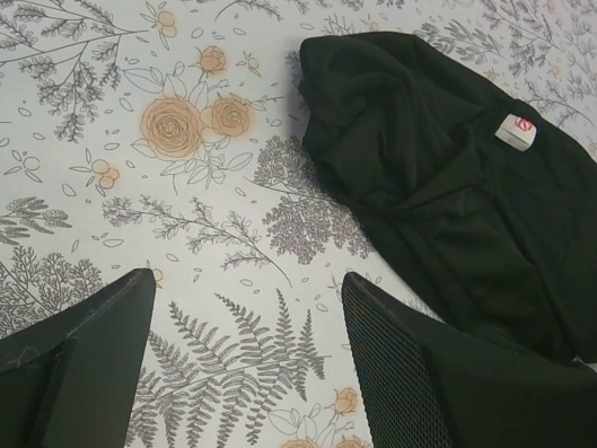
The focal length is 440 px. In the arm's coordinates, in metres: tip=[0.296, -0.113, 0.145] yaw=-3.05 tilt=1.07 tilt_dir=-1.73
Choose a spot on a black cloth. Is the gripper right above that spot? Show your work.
Black cloth: pixel (501, 234)
Where the gripper would land: (158, 284)
Gap right in the image ≈ 0.270 m
Gap up in the image ≈ 0.041 m
Image right, in the arm's axes = (cos(yaw), sin(yaw)) = (cos(-3.05), sin(-3.05)) = (-0.996, -0.091)
Image up, in the arm's axes = (-sin(yaw), cos(yaw)) = (0.091, -0.996)
Move = gap right × image right + gap up × image up = 0.270 × (-0.996, -0.091) + 0.041 × (0.091, -0.996) = (-0.265, -0.065) m
New position = tip + move = (0.296, -0.113) + (-0.265, -0.065) = (0.031, -0.178) m
Distance to move = √((-0.265)² + (-0.065)²) = 0.273 m
Lined up (within 0.02 m)? 0.273 ≥ 0.02, so no
